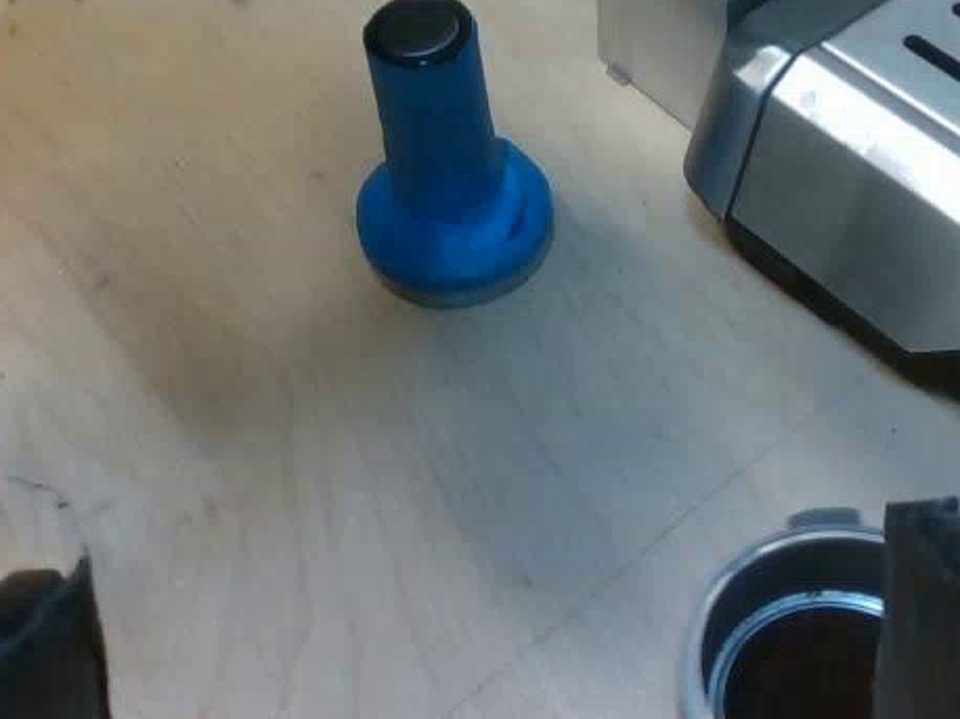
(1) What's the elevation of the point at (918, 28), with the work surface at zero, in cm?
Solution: 5.6
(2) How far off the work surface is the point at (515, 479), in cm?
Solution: 0.0
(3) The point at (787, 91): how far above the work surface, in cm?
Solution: 5.2
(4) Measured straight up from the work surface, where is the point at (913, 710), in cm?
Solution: 15.3
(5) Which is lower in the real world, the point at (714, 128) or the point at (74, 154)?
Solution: point at (74, 154)
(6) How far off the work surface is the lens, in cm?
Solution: 25.4
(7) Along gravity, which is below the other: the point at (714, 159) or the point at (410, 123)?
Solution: point at (714, 159)
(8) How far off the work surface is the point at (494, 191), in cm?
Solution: 2.3
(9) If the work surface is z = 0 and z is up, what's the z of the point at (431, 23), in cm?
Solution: 7.0
